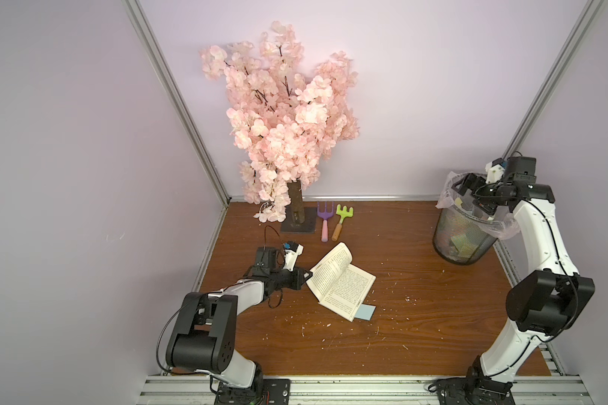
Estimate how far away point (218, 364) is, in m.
0.45
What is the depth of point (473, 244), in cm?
91.3
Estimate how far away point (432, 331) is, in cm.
86.3
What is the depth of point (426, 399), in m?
0.74
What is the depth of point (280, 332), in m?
0.86
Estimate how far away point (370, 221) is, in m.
1.16
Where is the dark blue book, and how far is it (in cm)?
(339, 287), 94.9 cm
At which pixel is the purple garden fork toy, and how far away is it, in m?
(325, 215), 1.176 m
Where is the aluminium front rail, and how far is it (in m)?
(343, 395), 0.769 m
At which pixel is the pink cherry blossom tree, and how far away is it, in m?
(283, 122), 0.688 m
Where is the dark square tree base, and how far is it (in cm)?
(308, 225), 114.6 cm
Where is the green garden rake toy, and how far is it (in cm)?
(343, 213), 118.2 cm
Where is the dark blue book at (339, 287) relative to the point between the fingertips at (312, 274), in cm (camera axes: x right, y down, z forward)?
9.5, 5.0, 2.0
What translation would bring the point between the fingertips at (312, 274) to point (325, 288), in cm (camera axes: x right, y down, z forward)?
4.7, 4.5, -2.2
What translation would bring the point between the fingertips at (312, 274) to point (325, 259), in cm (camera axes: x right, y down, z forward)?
4.7, -4.9, 1.6
